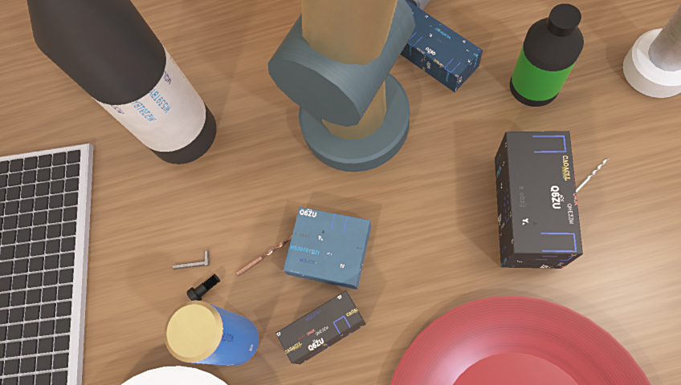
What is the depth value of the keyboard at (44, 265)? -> About 63.0 cm.
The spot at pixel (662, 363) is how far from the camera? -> About 54.0 cm.
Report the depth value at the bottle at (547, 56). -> About 55.6 cm.
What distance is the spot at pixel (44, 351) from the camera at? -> About 59.6 cm.
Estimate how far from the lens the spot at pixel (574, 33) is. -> About 54.2 cm.
